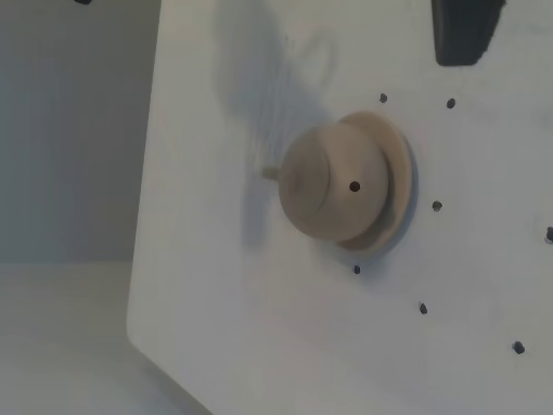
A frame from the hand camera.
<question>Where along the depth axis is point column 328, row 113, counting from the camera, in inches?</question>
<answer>roughly 11.3 inches</answer>
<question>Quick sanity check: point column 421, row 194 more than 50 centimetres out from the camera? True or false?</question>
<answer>false</answer>
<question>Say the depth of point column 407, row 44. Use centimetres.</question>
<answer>roughly 24.8 centimetres</answer>
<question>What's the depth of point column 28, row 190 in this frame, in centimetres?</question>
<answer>roughly 55.2 centimetres</answer>
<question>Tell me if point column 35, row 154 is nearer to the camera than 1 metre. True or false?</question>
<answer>true</answer>
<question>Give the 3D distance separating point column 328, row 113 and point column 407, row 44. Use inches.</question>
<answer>roughly 2.0 inches</answer>
